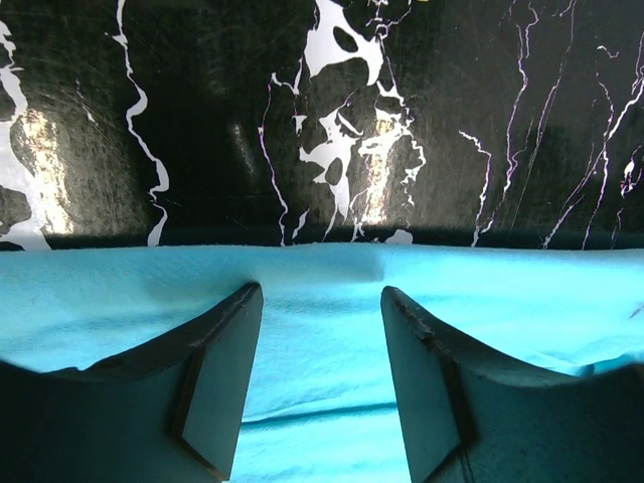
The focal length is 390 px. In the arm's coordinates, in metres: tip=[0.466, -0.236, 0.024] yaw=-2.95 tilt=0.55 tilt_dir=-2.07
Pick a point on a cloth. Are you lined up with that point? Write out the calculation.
Cloth: pixel (559, 311)
Where the gripper would land: (312, 287)
Error right in the image ≈ 0.142 m
Error up in the image ≈ -0.042 m
Image right, in the arm's axes = (cos(yaw), sin(yaw)) = (cos(-2.95), sin(-2.95)) = (-0.982, -0.190)
Image up, in the arm's axes = (-sin(yaw), cos(yaw)) = (0.190, -0.982)
Move = error right · image right + error up · image up = 0.142 · (-0.982, -0.190) + (-0.042) · (0.190, -0.982) = (-0.147, 0.014) m
Target = tip + move = (0.466, -0.236) + (-0.147, 0.014) = (0.319, -0.222) m
Distance to move = √((-0.147)² + 0.014²) = 0.148 m
Lined up (within 0.02 m)? 0.148 ≥ 0.02, so no
